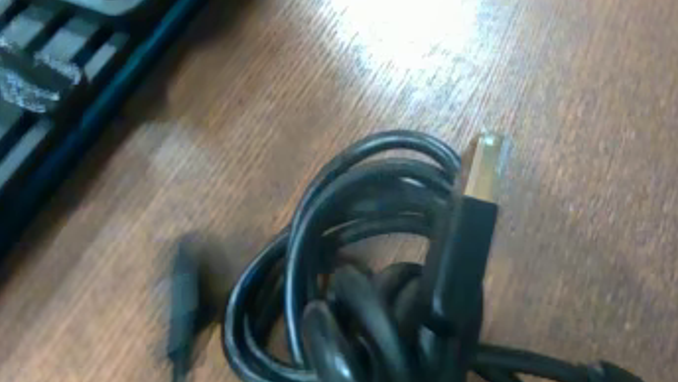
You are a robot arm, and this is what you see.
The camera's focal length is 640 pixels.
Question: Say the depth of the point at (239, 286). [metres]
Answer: approximately 0.191 m

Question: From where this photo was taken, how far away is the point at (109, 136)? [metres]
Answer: approximately 0.245 m

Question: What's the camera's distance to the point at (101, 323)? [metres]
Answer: approximately 0.205 m

